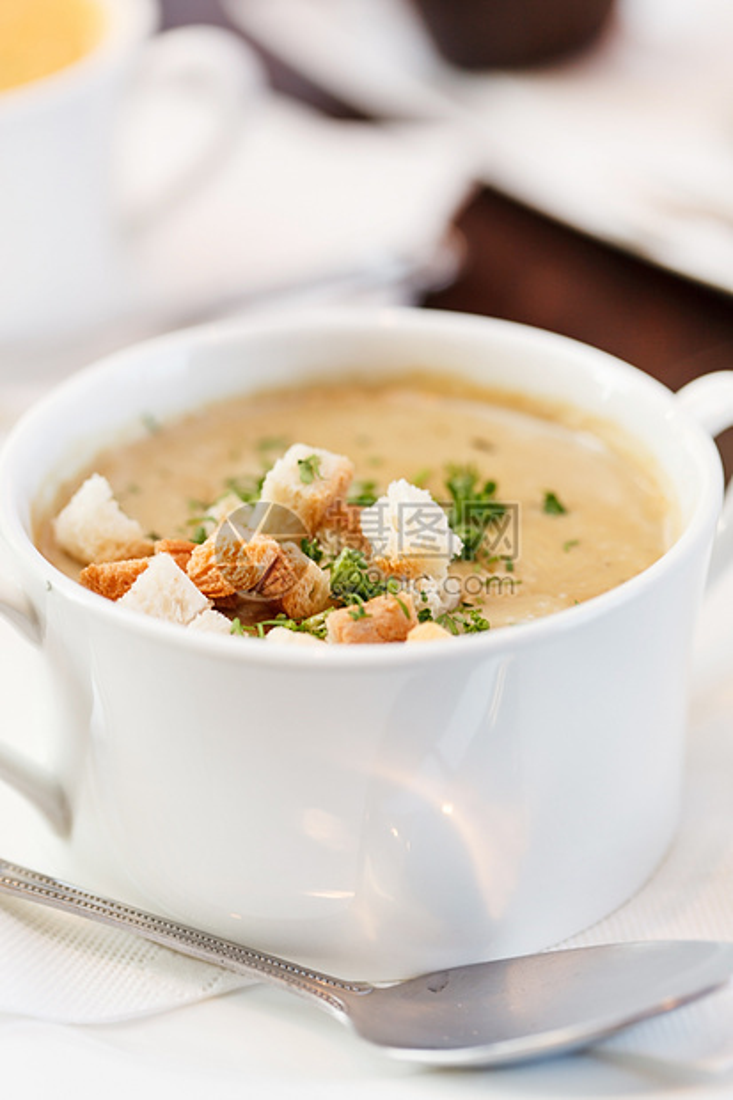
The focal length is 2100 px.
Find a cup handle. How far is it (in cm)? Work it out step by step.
Position in the image: (174, 82)
Edge pixels: (128, 229), (224, 31)
Apparent size = √((224 - 128)² + (229 - 31)²) = 220 px
Real size ≈ 4.9 cm
Distance = focal length × real size / apparent size = 2100 × 4.9 / 220 = 46.8 cm
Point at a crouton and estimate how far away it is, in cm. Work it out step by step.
Position in the image: (410, 533)
Edge pixels: (380, 497), (444, 575)
Apparent size = √((444 - 380)² + (575 - 497)²) = 101 px
Real size ≈ 1.5 cm
Distance = focal length × real size / apparent size = 2100 × 1.5 / 101 = 31.2 cm
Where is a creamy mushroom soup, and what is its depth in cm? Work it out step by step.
Position in the image: (387, 476)
Edge pixels: (57, 502), (669, 508)
Apparent size = √((669 - 57)² + (508 - 502)²) = 612 px
Real size ≈ 9.8 cm
Distance = focal length × real size / apparent size = 2100 × 9.8 / 612 = 33.6 cm
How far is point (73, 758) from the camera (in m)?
0.29
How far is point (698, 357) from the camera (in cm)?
43.0
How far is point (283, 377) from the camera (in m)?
0.36
